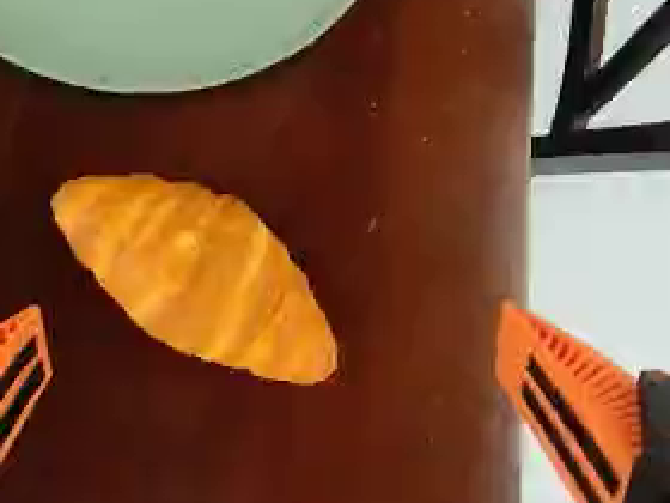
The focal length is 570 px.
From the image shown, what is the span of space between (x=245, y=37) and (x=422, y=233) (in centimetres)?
12.9

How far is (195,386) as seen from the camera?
0.273 m

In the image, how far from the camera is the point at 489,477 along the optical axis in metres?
0.307

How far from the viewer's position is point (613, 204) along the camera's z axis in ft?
3.782

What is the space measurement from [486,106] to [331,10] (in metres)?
0.095

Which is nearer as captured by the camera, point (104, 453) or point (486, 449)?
point (104, 453)

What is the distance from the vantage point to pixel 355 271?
28.6 cm

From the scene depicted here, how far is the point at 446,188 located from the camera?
11.54 inches

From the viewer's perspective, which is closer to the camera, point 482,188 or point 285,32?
point 285,32

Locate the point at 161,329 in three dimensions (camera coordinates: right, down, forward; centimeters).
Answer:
(-7.2, 3.2, 23.4)

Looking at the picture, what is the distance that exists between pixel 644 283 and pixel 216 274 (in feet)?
3.758

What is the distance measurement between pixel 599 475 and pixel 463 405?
164mm

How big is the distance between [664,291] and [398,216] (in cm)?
108.6

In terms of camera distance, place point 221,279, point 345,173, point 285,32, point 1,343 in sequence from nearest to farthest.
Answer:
1. point 1,343
2. point 221,279
3. point 285,32
4. point 345,173

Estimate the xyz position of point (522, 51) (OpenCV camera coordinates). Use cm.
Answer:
(9.7, -10.4, 29.7)

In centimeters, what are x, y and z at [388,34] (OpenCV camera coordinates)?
(2.7, -11.0, 28.2)

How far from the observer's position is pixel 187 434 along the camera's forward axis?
27.4 cm

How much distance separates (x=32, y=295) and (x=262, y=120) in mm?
135

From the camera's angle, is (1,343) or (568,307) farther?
(568,307)

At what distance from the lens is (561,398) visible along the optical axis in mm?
155

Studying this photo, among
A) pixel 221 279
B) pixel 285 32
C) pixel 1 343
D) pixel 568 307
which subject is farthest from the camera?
pixel 568 307

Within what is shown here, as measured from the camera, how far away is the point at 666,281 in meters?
1.191

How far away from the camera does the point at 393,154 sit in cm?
28.7
